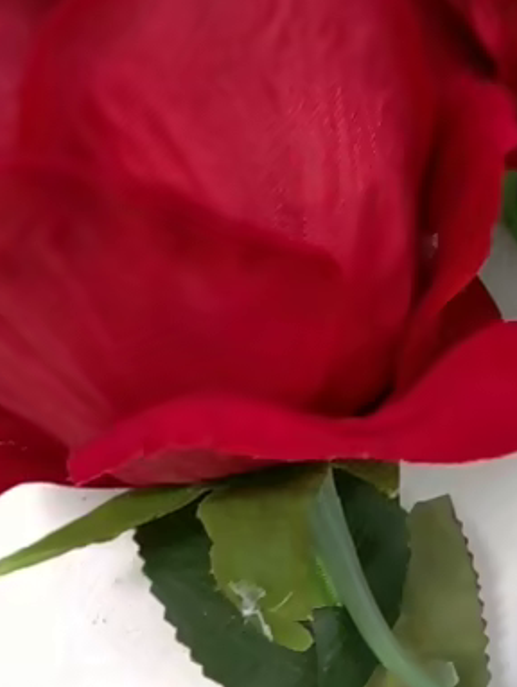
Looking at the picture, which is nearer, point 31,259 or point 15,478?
point 31,259

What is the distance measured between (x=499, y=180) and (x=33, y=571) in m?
0.099

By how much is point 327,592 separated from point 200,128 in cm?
6.9

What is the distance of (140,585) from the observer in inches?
4.81

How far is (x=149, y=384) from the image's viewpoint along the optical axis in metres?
0.072

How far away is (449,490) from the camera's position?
122 millimetres

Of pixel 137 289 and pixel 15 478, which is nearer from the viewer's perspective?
pixel 137 289

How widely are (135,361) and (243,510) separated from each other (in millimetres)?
20

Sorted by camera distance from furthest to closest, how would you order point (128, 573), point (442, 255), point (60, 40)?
point (128, 573) → point (442, 255) → point (60, 40)

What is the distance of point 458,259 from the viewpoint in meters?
0.080

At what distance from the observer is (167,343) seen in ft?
0.227

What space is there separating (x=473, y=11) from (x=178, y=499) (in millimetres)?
71

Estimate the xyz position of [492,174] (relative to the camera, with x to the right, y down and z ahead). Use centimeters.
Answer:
(2.6, -1.9, 8.0)

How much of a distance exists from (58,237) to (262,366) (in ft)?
0.075

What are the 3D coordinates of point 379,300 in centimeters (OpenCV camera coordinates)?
(1.3, -0.5, 7.8)

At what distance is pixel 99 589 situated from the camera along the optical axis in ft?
0.402

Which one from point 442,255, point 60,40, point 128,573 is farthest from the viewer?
point 128,573

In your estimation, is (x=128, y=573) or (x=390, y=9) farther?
(x=128, y=573)

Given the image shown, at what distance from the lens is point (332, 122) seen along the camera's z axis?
0.073 metres

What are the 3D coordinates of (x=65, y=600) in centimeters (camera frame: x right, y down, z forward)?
(-3.4, 4.6, 12.2)

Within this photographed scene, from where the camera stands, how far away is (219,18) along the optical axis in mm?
65

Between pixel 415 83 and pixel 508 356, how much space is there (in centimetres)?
3.6

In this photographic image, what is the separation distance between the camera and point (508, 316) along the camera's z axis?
124 millimetres
